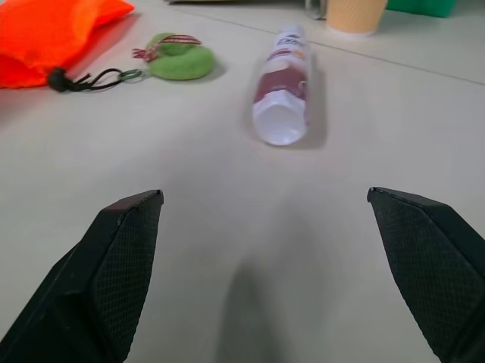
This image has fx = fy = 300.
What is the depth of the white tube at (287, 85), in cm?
19.8
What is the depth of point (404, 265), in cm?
8.1
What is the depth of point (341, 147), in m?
0.188
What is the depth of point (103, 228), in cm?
6.9
